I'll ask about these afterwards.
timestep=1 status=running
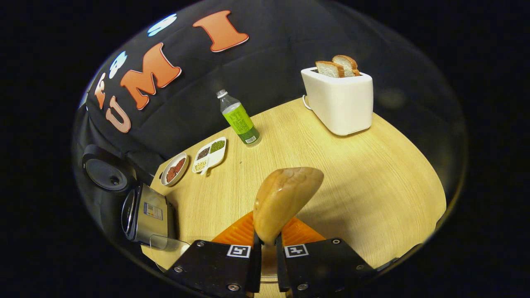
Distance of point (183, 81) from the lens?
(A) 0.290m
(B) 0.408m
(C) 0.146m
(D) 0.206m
B
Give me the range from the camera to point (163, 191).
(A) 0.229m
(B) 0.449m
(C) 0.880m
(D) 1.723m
B
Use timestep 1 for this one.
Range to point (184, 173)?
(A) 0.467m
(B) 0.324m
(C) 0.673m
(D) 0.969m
A
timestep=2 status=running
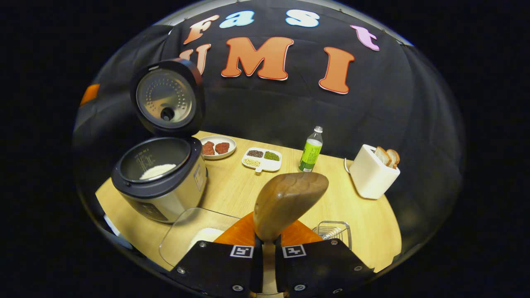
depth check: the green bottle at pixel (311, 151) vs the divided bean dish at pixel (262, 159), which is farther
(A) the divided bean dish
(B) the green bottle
A
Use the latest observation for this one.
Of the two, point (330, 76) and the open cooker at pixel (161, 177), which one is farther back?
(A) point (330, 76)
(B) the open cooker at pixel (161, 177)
A
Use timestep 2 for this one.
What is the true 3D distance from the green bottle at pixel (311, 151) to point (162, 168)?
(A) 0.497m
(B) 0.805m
A
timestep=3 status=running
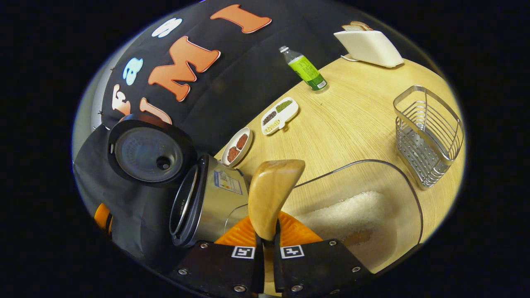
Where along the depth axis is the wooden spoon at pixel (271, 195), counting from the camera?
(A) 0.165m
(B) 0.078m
B
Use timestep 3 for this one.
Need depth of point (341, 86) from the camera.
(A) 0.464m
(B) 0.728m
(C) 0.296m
C
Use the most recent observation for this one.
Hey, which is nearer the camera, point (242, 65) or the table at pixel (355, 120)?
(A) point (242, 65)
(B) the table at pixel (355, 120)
B
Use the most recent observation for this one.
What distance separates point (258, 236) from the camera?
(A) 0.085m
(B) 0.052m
A
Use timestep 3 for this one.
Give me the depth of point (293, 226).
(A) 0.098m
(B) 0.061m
A
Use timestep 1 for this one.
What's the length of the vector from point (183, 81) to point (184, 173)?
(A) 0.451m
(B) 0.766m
A
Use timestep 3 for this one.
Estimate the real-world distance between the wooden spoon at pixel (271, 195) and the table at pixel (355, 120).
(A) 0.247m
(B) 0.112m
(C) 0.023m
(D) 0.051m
A
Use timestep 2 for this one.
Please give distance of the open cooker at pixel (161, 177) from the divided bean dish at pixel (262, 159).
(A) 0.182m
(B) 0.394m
B
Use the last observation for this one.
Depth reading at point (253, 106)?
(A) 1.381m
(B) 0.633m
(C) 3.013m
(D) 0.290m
B
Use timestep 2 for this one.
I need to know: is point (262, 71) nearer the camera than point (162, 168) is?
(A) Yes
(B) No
B
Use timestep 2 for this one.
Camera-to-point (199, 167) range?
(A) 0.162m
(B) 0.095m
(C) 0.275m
C
